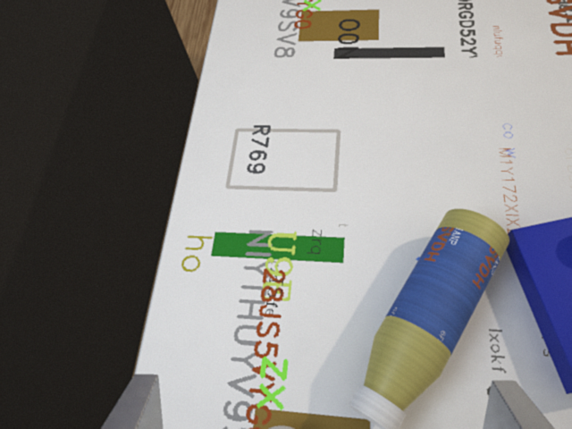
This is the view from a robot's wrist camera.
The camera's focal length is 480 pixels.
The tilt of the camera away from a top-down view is 27 deg.
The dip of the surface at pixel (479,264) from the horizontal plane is 31 deg.
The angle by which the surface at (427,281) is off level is 27 deg.
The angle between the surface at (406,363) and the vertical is 72 deg.
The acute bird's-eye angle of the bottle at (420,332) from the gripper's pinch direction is 57 deg.
